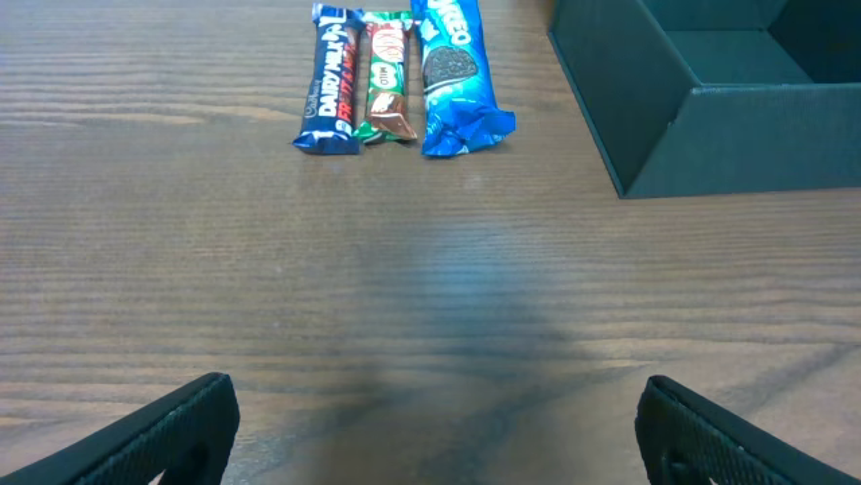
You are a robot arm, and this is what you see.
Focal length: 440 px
Alignment to the blue oreo packet seen at (471, 125), two components please: lateral and vertical.
Answer: Slide 2.2 cm right and 2.1 cm up.
